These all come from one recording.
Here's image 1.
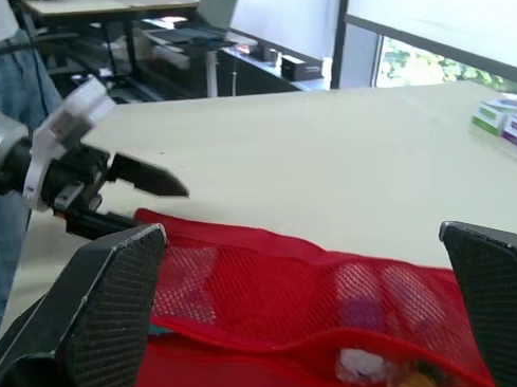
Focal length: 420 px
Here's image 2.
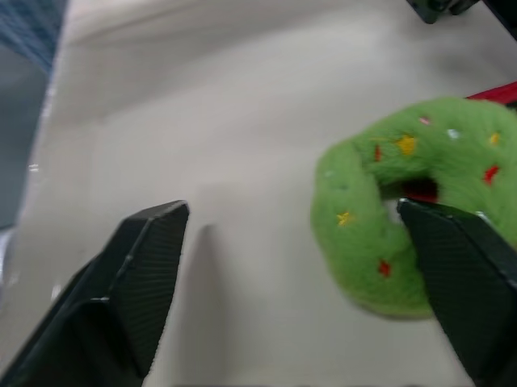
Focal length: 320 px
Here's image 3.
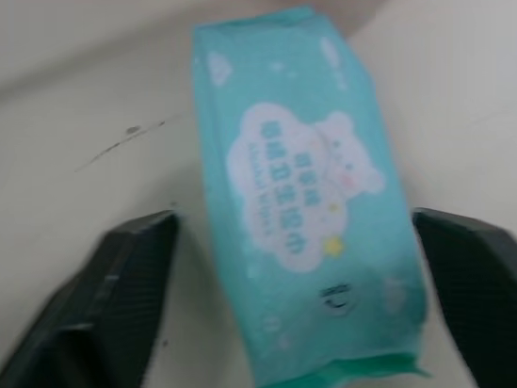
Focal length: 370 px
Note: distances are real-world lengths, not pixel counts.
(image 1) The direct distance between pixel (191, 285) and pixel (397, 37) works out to 1099mm.
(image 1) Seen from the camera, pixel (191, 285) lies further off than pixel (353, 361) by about 69mm.
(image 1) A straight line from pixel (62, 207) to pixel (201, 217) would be 135mm long.
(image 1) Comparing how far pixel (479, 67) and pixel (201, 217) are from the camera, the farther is pixel (479, 67).
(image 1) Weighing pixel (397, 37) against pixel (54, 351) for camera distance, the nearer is pixel (54, 351).
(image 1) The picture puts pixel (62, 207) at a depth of 313mm.
